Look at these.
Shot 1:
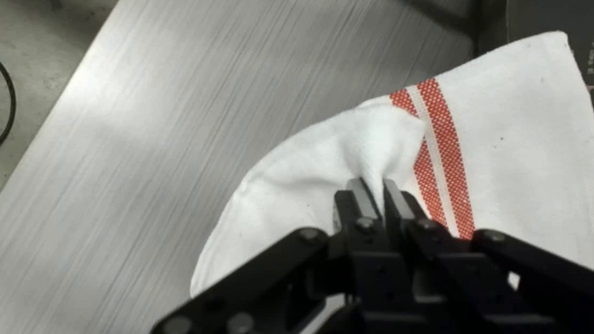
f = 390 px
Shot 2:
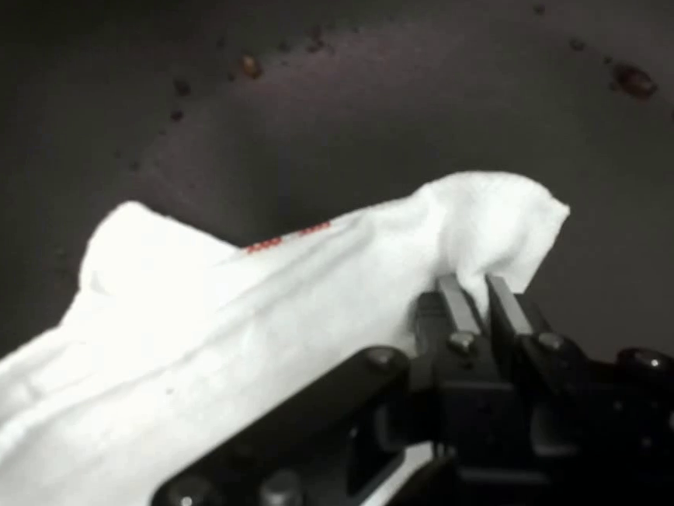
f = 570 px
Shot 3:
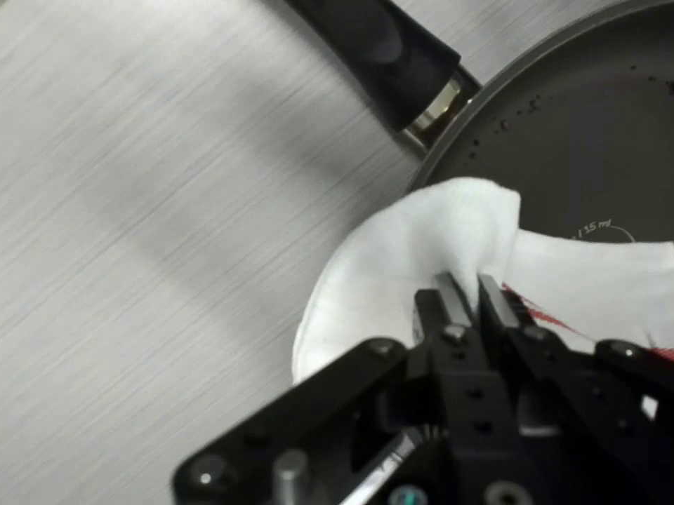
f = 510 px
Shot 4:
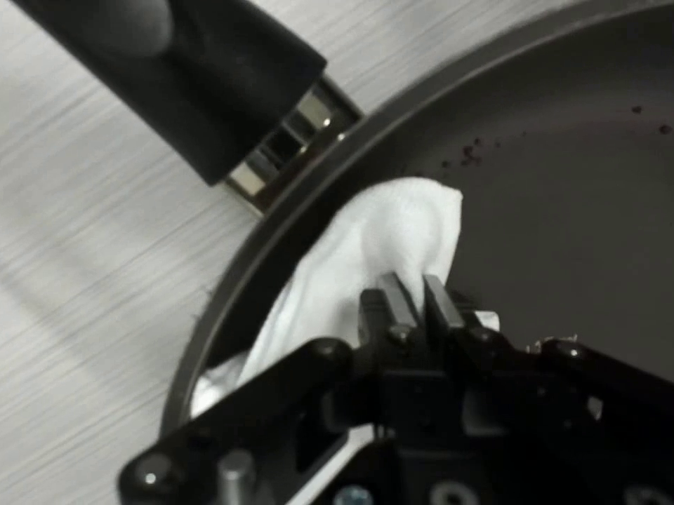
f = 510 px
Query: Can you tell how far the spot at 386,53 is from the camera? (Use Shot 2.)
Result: Around 15.3 cm
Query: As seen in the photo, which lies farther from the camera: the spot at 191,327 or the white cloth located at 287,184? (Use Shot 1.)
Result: The white cloth located at 287,184
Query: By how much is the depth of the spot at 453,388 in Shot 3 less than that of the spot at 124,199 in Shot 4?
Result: 7.8 cm
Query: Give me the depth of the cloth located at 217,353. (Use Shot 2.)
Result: Around 16.2 cm
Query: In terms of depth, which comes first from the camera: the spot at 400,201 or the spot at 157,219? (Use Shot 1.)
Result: The spot at 400,201
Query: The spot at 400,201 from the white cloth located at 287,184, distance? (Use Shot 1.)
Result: Around 4.9 cm
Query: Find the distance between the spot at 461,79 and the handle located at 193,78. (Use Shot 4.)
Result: Around 8.7 cm
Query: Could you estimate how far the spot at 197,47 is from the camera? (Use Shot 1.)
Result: Around 21.5 cm
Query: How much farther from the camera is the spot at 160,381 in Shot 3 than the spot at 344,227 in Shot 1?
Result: 18.9 cm
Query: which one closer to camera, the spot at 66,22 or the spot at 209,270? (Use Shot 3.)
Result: The spot at 66,22
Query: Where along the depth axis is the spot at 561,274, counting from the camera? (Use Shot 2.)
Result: Around 18.0 cm
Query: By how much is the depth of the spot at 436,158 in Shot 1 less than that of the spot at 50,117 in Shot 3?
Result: 8.4 cm
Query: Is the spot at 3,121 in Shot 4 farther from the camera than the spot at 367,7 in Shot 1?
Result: No
